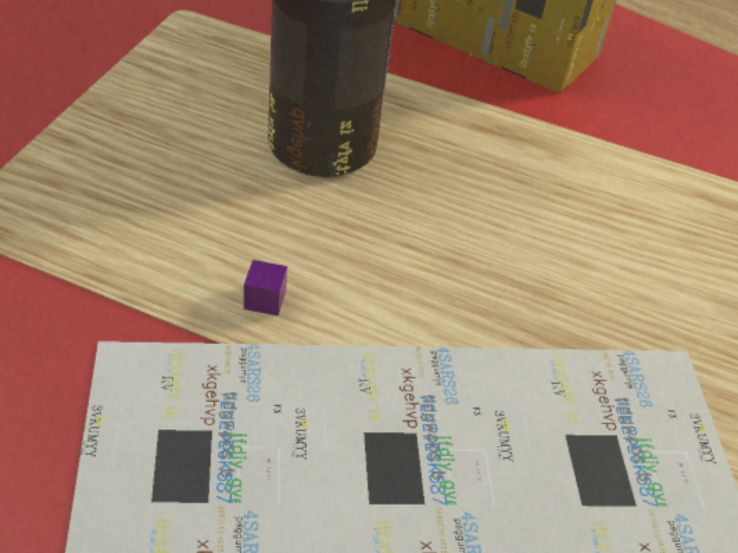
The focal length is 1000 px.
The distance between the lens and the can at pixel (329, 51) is 20.6 in.
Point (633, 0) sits 83.4 in from the camera.
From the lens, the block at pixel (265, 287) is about 19.6 in away.
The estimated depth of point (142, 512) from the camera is 16.7 in.
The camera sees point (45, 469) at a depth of 17.2 in.
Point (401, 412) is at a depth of 18.7 in.
